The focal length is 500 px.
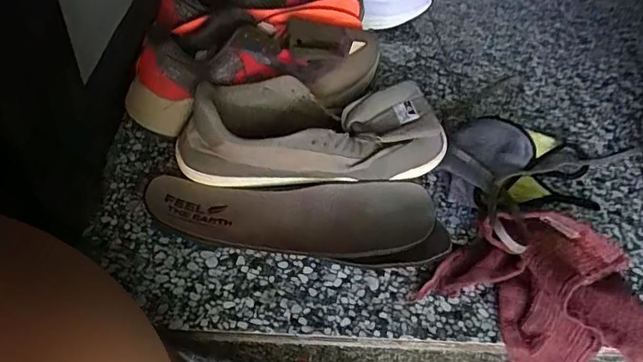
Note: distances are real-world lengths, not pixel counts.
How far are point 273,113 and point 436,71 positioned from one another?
11.57 inches

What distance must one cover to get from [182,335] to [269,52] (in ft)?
1.05

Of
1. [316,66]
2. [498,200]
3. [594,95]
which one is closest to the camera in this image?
[498,200]

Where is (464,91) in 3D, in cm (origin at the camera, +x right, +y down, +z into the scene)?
(19.5, -12.1, 70.1)

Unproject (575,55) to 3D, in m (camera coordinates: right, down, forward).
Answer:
(0.391, -0.193, 0.802)

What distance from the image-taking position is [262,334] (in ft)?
1.35

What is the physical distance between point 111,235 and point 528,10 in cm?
79.7

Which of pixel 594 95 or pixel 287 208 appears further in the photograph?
pixel 594 95

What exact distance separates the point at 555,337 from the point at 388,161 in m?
0.22

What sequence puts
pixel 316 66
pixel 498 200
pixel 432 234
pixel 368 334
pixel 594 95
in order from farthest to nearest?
pixel 594 95 > pixel 316 66 > pixel 498 200 > pixel 432 234 > pixel 368 334

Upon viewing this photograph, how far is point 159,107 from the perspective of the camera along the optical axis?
1.735 feet

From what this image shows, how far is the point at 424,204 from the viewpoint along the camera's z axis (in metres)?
0.50

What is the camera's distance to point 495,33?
0.81 m

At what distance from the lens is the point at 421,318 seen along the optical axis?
1.419 feet

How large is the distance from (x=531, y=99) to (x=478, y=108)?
3.02 inches

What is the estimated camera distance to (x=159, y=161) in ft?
1.76

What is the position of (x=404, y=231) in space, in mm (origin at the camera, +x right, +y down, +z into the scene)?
(78, 48, 480)

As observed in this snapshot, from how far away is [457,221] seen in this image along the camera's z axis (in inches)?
20.65

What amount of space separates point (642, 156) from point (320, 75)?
402mm

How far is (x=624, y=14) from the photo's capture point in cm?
91.2

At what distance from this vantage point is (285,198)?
0.51 metres

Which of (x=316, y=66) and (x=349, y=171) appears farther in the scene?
(x=316, y=66)

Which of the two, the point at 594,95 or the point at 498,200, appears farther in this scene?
the point at 594,95
